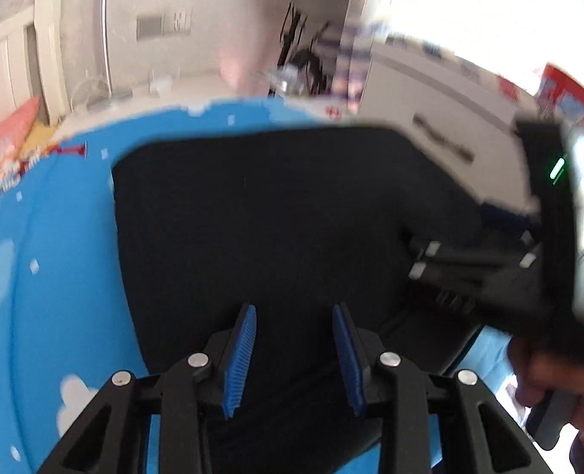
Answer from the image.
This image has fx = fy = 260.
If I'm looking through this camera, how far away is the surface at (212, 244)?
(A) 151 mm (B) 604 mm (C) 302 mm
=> (A)
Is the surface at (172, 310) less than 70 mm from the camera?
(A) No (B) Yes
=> (A)
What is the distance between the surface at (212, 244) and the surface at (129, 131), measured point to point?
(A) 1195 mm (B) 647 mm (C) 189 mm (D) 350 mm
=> (D)
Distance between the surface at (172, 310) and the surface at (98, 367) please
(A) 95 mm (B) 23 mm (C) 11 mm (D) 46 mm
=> (A)
